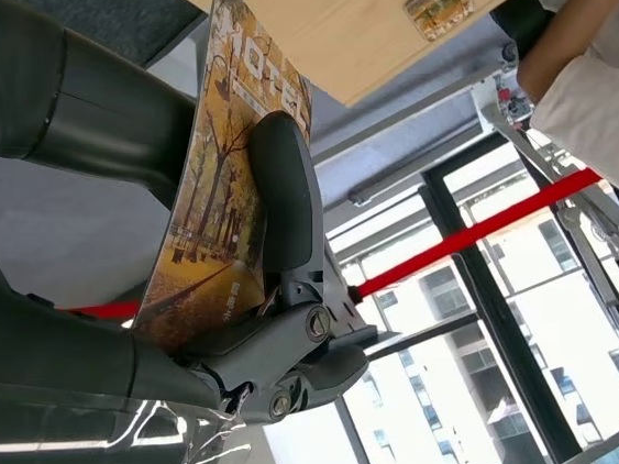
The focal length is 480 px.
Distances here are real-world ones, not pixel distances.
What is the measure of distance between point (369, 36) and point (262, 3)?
137 millimetres

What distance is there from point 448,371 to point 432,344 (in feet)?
0.643

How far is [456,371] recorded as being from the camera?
319.8 cm

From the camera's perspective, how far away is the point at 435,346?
3.282 m

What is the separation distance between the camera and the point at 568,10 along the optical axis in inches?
25.43

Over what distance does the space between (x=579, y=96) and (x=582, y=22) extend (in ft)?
0.310

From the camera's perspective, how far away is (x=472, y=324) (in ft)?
10.530

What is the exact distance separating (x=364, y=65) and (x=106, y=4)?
96.5 centimetres

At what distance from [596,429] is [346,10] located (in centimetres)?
321.7

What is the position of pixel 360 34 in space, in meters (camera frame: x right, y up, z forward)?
(0.047, 0.187, 0.453)

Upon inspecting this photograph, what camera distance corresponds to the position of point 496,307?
123.55 inches

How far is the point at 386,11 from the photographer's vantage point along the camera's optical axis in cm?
43.8

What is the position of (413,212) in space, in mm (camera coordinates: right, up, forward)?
(802, 149, 3717)

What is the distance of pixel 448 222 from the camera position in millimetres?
3432

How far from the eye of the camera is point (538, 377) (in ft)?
9.617

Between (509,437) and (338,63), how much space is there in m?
3.129

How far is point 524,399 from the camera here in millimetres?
2945

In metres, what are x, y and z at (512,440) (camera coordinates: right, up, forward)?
(1.256, -1.291, 2.966)
